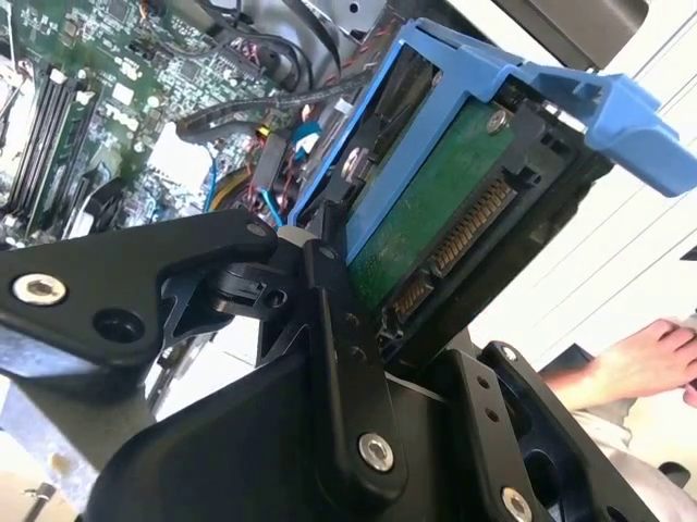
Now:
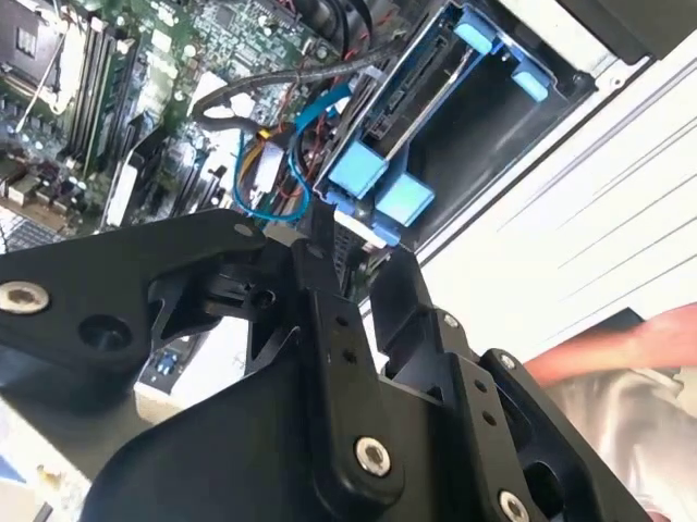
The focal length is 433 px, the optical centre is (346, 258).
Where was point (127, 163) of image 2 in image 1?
[83, 210]
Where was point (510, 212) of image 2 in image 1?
hidden
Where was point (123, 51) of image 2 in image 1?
[83, 102]
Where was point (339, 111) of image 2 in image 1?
[307, 151]
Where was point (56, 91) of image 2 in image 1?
[1, 146]
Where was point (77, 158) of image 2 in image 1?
[19, 216]
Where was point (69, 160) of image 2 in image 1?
[9, 218]
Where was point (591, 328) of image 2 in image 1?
[548, 370]
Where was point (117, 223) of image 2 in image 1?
hidden
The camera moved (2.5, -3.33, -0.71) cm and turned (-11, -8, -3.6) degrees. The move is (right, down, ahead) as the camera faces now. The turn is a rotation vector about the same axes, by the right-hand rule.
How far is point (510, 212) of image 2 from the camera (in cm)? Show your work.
In image 1: hidden, so can't triangulate
Depth ≈ 39.9 cm
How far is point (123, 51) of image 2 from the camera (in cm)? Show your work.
In image 1: (83, 102)
Lens distortion: small
Without the rotation = (83, 102) rotated by (11, 8, 3.6) degrees = (153, 0)
Disparity in y = 0 - 51 = -51 px
Pixels from centre = 0 - 258 = -258 px
Depth = (focal length · move down - pixels from centre · move ahead) / disparity = (433 · (-3.33) - (-258) · (-0.71)) / (-51) = (-1441.89 - 183.18) / (-51) = -1625.07 / (-51) = 31.9 cm
